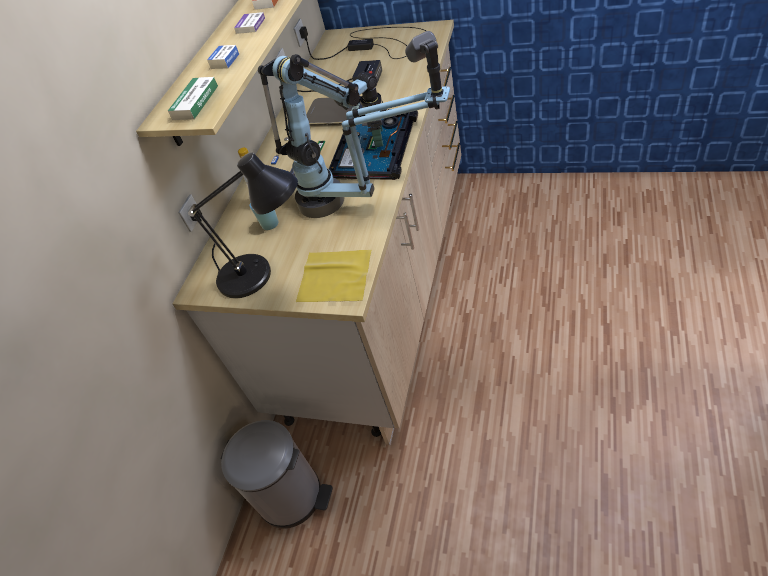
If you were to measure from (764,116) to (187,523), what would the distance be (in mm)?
2887

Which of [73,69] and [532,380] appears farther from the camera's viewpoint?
[532,380]

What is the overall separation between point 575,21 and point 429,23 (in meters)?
0.623

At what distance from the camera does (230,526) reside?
2212 mm

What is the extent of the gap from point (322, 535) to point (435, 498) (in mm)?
426

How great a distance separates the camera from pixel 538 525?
79.99 inches

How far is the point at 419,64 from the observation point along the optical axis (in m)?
2.451

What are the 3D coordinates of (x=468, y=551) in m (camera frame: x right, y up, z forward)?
(0.285, -0.887, 2.021)

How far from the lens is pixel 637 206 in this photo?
289.6 cm

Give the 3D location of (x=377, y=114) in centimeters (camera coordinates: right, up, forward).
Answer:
(-1.8, 46.9, 162.3)

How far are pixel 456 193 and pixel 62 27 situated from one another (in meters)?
2.149

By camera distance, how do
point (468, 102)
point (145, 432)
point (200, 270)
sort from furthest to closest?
point (468, 102) → point (200, 270) → point (145, 432)

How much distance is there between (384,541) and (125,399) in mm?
1022

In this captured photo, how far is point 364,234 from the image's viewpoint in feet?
6.074

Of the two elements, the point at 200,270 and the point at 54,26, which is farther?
the point at 200,270

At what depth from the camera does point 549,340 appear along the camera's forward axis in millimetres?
2500

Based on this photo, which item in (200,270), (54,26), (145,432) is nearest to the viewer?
(54,26)

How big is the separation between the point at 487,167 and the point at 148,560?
241.5 centimetres

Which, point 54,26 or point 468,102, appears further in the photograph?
point 468,102

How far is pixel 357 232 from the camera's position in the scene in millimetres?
1864

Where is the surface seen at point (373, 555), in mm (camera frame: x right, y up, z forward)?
(-36, -924, 2072)

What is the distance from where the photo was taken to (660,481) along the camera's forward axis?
6.722 feet

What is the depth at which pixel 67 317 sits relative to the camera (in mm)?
1438
